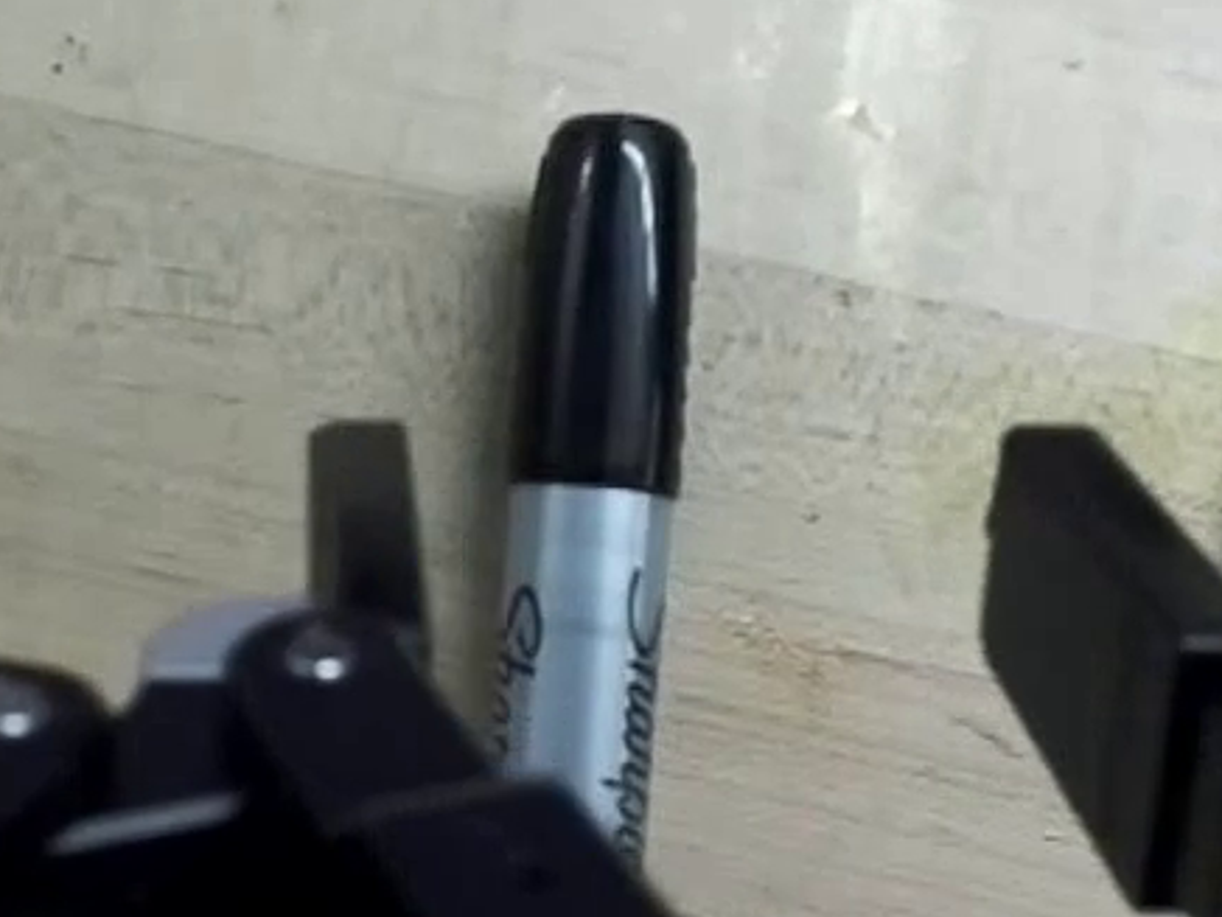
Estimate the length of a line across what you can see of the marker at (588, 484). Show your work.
Real size: about 2.2 cm
Edge pixels: (511, 479), (676, 491)
Apparent size = sqrt((676 - 511)^2 + (491 - 479)^2) = 165 px
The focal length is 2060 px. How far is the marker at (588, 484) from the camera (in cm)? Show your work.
Depth = focal length * real size / apparent size = 2060 * 2.2 / 165 = 27.5 cm
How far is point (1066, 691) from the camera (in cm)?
15.2
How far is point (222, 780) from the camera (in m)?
0.120
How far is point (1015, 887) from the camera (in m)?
0.274
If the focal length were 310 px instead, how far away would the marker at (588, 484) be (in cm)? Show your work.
Depth = focal length * real size / apparent size = 310 * 2.2 / 165 = 4.1 cm
